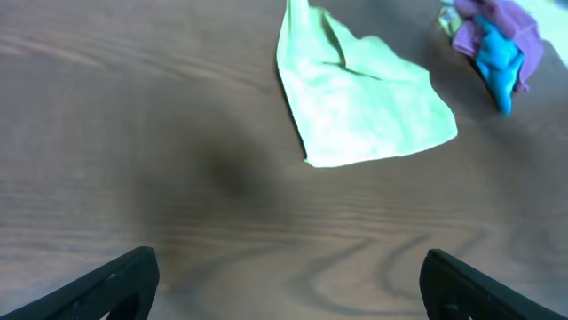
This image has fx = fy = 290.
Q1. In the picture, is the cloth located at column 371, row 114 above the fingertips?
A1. yes

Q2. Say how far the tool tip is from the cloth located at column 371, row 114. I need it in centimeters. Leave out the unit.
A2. 34.4

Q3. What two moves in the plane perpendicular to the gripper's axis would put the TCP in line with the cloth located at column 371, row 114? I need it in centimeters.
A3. 11.8 to the right / 4.7 down

